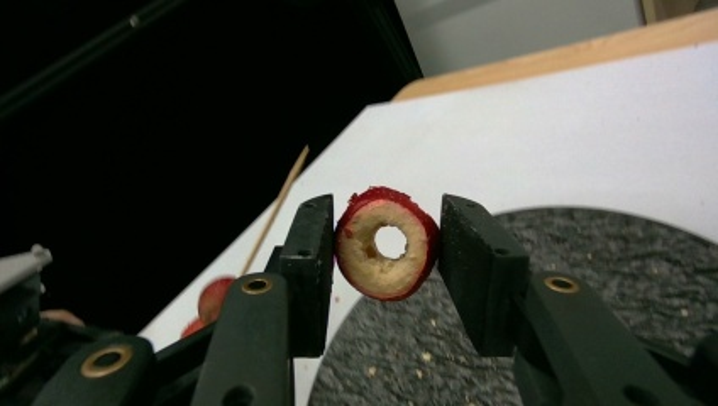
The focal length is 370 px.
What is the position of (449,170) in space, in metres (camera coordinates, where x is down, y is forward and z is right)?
(-0.030, 0.339, 0.084)

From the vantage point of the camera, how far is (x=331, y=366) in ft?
0.705

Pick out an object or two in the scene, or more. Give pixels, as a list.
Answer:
- cored fruit ring [386,246]

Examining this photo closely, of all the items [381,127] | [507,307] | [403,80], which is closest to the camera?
[507,307]

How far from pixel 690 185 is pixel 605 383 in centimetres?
20.9

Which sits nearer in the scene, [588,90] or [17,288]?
[17,288]

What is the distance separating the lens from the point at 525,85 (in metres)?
0.374

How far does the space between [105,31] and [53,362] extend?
41.32 inches

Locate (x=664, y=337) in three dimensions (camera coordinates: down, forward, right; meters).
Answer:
(0.053, 0.142, 0.119)

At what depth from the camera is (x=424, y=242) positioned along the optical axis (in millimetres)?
91

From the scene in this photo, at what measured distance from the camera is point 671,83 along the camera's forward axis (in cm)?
25.7

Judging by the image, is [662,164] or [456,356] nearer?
[456,356]

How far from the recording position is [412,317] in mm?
218

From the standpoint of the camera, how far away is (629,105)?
0.265 meters

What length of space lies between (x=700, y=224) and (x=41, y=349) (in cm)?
35.7

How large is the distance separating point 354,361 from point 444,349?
0.053 m

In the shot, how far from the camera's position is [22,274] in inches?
8.02

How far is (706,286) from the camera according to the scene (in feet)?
0.464
